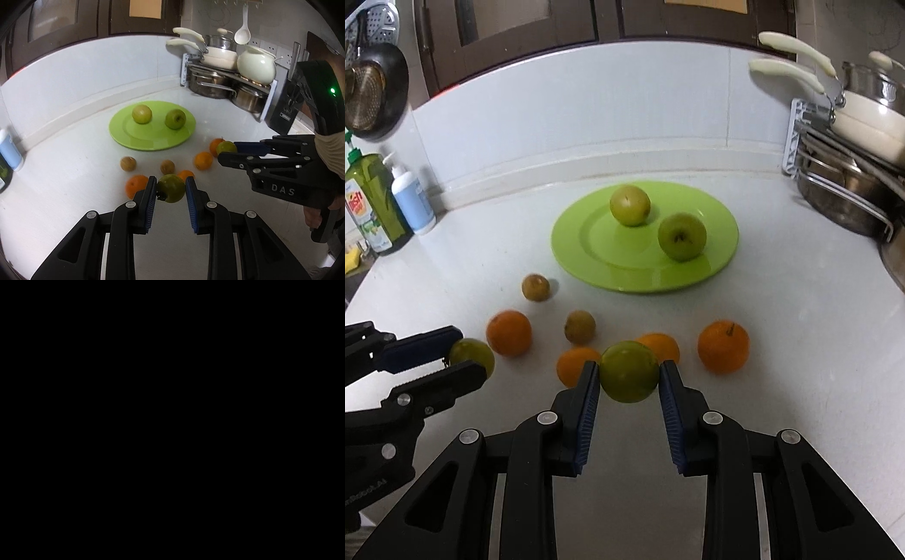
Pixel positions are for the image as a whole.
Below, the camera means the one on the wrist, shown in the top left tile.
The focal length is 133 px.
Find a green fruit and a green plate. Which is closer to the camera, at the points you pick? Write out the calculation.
Green fruit: at (171, 188), depth ~ 11.5 cm
Green plate: at (133, 138), depth ~ 29.4 cm
Comparison: 11.5 < 29.4
Answer: green fruit
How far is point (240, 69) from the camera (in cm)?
37.1
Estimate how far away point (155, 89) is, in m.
0.523
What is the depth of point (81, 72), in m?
0.290
